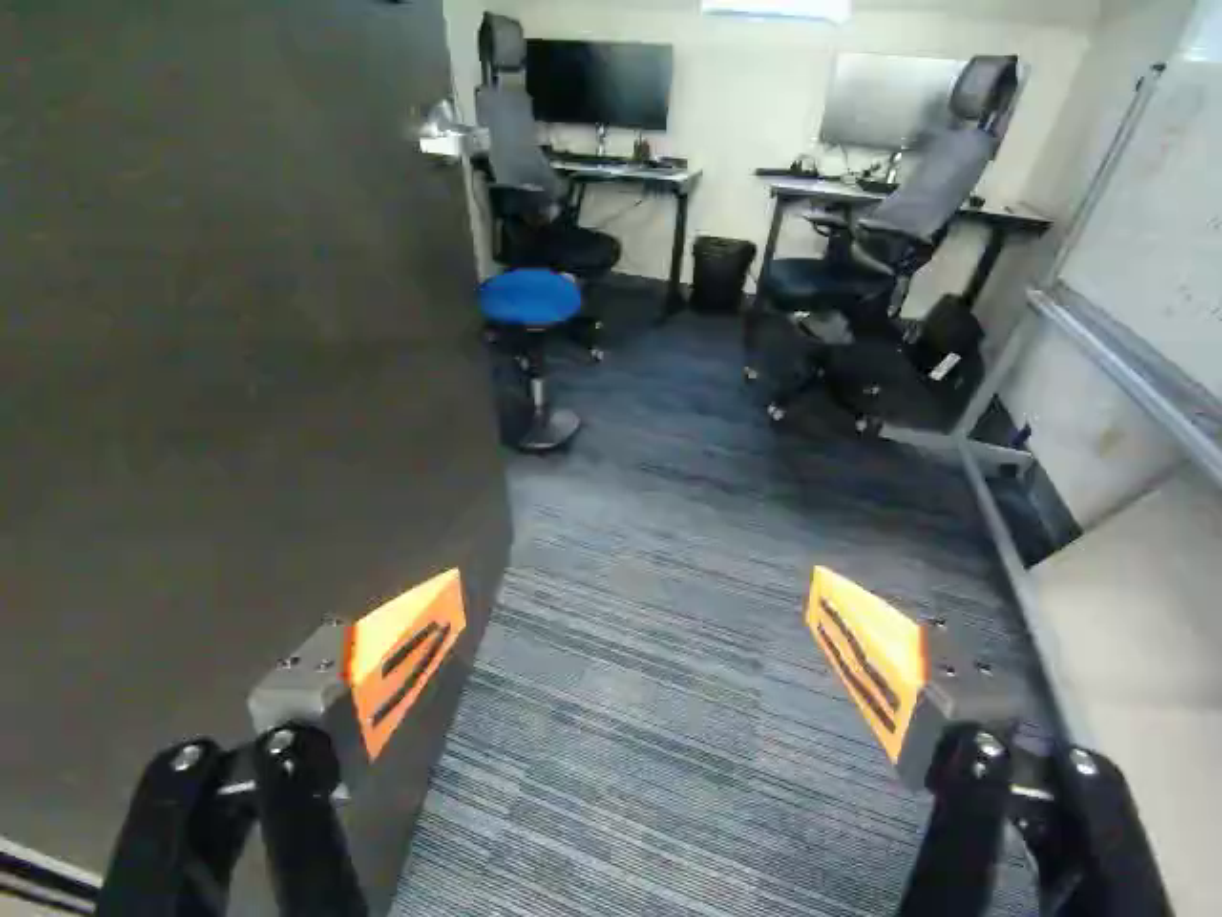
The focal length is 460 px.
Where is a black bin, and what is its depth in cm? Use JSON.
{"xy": [724, 276], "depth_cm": 275.8}
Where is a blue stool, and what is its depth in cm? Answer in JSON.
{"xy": [533, 298], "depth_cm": 138.5}
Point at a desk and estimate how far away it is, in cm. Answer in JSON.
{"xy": [631, 176], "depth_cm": 224.8}
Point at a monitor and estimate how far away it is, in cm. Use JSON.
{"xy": [598, 83], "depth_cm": 238.6}
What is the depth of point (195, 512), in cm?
34.0
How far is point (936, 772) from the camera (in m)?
0.108
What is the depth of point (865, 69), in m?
2.091
